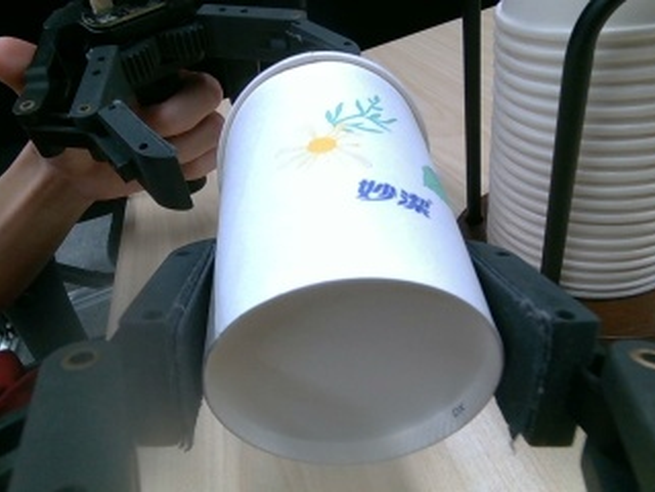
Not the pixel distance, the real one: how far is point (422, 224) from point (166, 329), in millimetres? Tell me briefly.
The direct distance between point (422, 224) and point (166, 329) works out to 40 mm.

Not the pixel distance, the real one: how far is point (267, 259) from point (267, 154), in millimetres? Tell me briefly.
The direct distance between point (267, 259) and point (267, 154) works out to 26 mm.

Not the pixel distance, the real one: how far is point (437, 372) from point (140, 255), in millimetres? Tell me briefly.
The direct distance between point (437, 372) and point (140, 255) works out to 252 mm.

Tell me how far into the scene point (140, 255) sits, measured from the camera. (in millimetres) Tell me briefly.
In camera coordinates, point (140, 255) has a depth of 281 mm.

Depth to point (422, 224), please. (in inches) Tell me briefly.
The z-distance from the camera to point (422, 224) is 2.7 in.

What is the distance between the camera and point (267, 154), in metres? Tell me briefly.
From the lens, point (267, 154) is about 0.082 m away.

